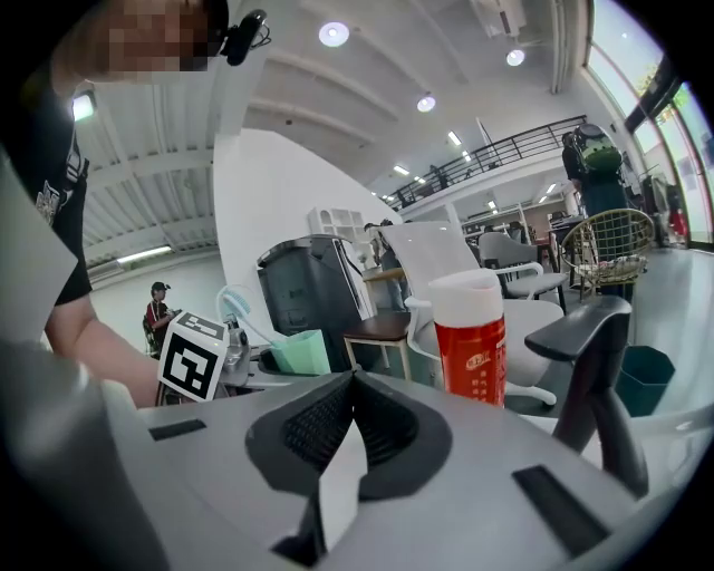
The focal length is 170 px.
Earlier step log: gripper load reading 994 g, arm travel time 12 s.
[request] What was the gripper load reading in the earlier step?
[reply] 994 g
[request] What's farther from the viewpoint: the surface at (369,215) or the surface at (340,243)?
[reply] the surface at (369,215)
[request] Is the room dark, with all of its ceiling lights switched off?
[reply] No, the lights are on.
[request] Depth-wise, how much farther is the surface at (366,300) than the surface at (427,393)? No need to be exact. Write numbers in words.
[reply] one hundred twenty-five centimetres
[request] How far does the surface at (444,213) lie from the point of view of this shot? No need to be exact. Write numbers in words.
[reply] five hundred eleven centimetres
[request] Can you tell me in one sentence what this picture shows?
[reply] A fisheye view from a gripper shows a red container with a white top, office chairs and a few people inside a bright, high-ceilinged workspace.
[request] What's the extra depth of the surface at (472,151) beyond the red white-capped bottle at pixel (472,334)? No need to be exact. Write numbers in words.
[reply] three hundred sixty-four centimetres
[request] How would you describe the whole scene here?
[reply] This is a wide fisheye view of a large, bright indoor space with white walls, ceiling lights and a railed upper level. A gripper with dark, textured fingers fills the foreground, with a red and white container and several chairs beyond it. A person with a blurred face leans in on the left, near a white cube with a black-and-white marker pattern, and other people are in the background.
